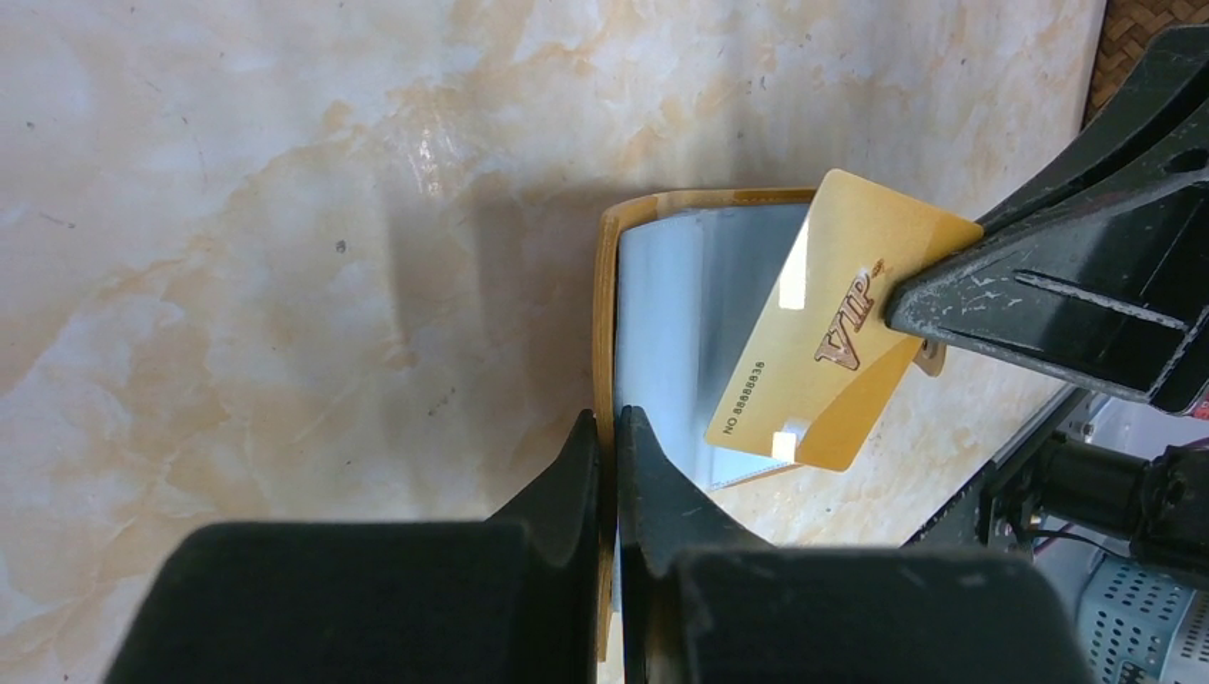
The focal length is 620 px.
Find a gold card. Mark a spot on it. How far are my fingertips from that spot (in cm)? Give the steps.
Where the fingertips would meet: at (614, 422), depth: about 14.9 cm
Gold card: at (824, 359), depth: about 18.0 cm
Forward = object depth - fingertip depth = 18.0 - 14.9 = 3.1 cm
Right of the fingertips: about 6.1 cm
Down from the fingertips: about -1.4 cm
Straight-line distance = sqrt(forward^2 + right^2 + down^2) = sqrt(3.1^2 + 6.1^2 + (-1.4)^2) = 7.0 cm
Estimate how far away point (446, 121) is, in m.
0.138
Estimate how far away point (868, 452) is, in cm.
30.9
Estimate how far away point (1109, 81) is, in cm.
38.1
